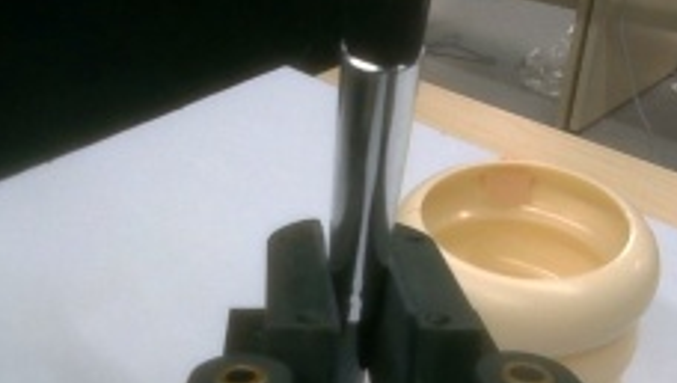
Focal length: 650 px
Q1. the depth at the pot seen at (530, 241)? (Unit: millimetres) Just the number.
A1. 307

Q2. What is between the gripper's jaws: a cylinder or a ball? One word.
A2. Cylinder

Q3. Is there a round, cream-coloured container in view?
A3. Yes, on the right.

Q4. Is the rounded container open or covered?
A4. Open at the top.

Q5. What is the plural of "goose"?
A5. Geese.

